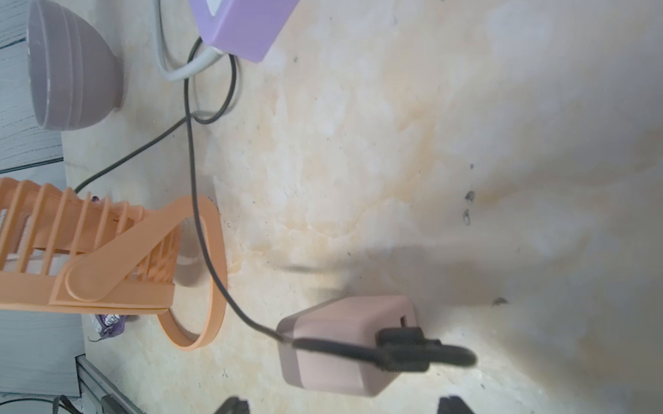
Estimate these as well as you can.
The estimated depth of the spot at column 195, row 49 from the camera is 233 millimeters.
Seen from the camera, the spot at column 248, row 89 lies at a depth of 196 millimeters.
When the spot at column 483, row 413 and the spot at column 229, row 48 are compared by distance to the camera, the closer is the spot at column 483, row 413.
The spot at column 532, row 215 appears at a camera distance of 97 millimeters.
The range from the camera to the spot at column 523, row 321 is 101 millimeters.
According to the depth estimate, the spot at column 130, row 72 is 332 millimeters from the camera.
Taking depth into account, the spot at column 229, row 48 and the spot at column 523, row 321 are 173 millimeters apart.
